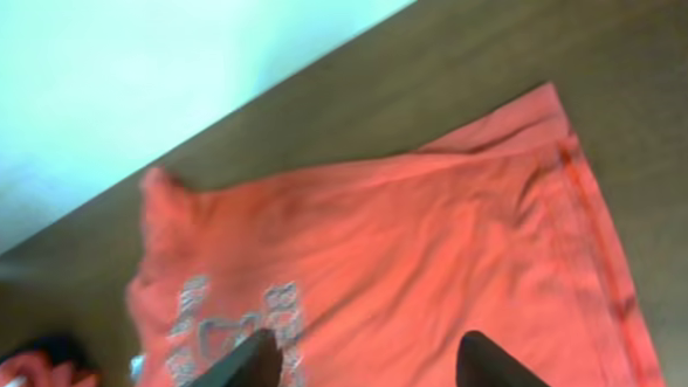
[request] How much left-right adjustment before the fingers are lined up with the fabric @ (377, 256), in centimeters?
[reply] right by 0.9 cm
[request] How far ahead of the fingertips is the fabric @ (377, 256), measured along the gripper's pointing direction, in centimeters?
[reply] approximately 29.2 cm
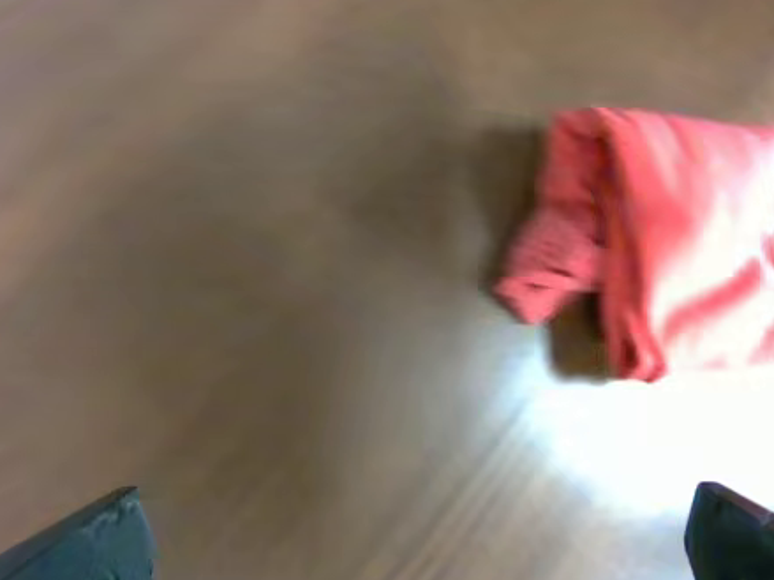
[request] How much left-right adjustment before the fingers are lined up with the fabric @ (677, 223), in centimeters?
[reply] right by 15.5 cm
[request] How far ahead of the fingertips is the fabric, measured along the gripper's pointing direction, in centimeters?
[reply] approximately 26.7 cm
